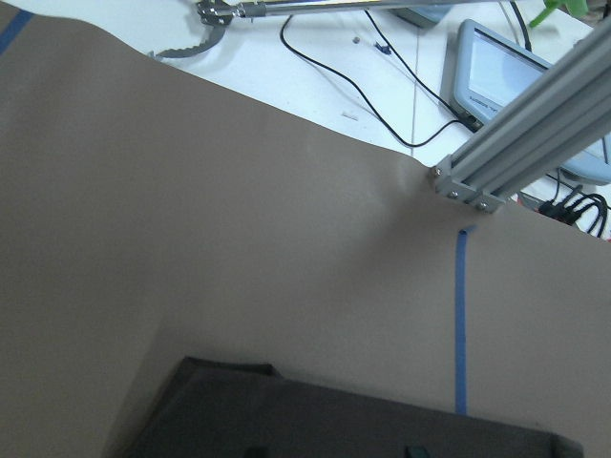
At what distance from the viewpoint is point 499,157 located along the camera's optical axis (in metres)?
0.364

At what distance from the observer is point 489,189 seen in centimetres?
39.8

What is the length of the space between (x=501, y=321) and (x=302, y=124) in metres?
0.244

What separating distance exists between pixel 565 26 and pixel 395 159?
0.796 m

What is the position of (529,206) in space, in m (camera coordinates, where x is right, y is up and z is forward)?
(0.296, 0.033, 0.589)

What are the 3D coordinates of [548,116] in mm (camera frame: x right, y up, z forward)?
(174, 83, 319)

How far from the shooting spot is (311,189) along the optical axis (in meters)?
0.368

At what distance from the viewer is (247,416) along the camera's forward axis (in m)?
0.272

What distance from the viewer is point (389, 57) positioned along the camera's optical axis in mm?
661

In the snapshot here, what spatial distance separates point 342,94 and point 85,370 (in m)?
0.460

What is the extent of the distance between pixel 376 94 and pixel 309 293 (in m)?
0.383

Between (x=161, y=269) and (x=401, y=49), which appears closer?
(x=161, y=269)

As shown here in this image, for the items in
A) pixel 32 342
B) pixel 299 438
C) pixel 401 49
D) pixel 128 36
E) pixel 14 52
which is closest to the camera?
pixel 32 342

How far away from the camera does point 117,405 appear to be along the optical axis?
0.250 metres

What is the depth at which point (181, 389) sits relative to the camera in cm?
26.5

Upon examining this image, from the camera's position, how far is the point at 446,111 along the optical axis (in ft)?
2.147

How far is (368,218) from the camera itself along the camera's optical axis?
0.377m

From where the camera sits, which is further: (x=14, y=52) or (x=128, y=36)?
(x=128, y=36)

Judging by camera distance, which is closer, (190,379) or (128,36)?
(190,379)

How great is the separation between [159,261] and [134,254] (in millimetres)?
17

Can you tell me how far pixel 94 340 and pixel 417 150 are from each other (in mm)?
463

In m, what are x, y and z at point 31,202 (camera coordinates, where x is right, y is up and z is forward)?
(-0.174, 0.018, 0.281)

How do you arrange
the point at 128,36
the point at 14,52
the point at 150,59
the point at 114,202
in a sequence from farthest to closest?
the point at 128,36 → the point at 150,59 → the point at 14,52 → the point at 114,202
